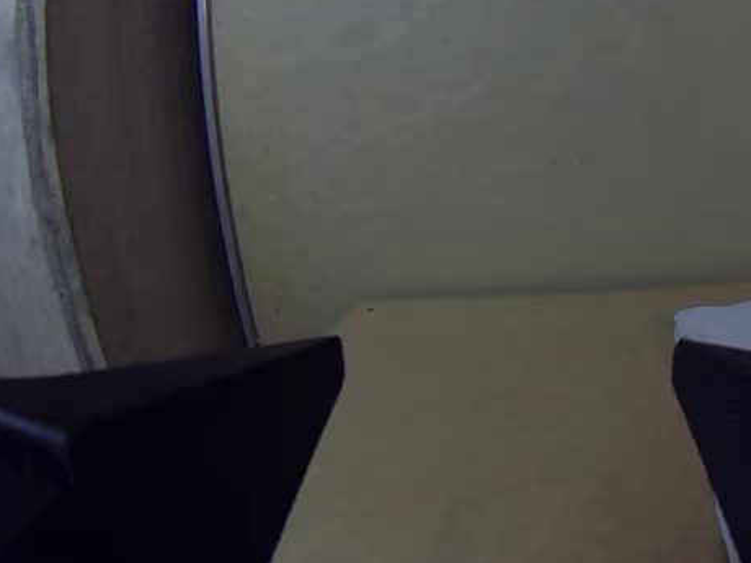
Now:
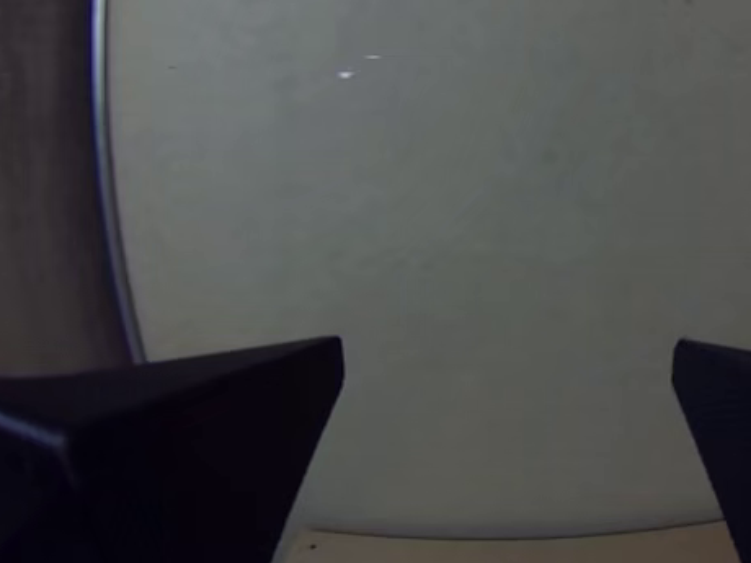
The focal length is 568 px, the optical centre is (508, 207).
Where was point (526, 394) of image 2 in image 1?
[581, 129]
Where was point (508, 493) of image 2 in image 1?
[566, 246]
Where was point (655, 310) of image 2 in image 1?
[694, 48]
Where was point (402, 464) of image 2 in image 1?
[462, 216]
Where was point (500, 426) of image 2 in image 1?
[558, 166]
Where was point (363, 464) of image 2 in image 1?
[424, 220]
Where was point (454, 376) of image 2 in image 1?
[514, 113]
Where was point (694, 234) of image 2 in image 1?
out of view
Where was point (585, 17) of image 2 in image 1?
out of view
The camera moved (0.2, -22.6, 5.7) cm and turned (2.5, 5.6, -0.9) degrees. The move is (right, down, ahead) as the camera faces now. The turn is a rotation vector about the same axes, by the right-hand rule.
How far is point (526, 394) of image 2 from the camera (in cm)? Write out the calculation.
Same point in image 1: (581, 129)
Lens distortion: too large to triangulate
Depth ≈ 50.6 cm
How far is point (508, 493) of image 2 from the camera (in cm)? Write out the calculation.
Same point in image 1: (566, 246)
Lens distortion: too large to triangulate
Depth ≈ 52.4 cm
